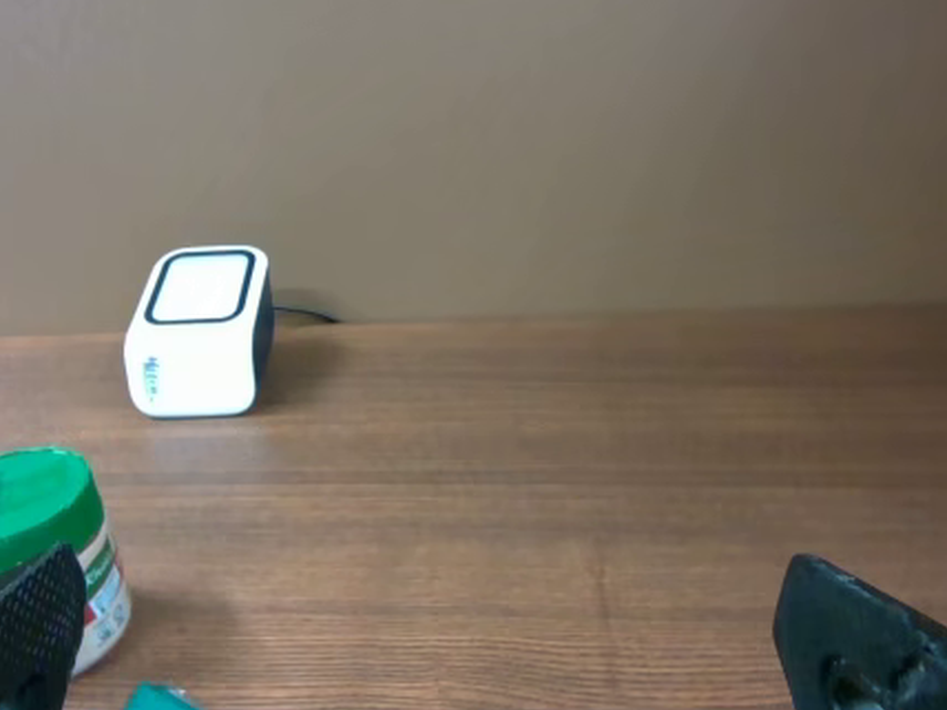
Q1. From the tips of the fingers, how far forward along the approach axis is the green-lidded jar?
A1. 159 mm

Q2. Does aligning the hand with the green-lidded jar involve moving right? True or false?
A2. false

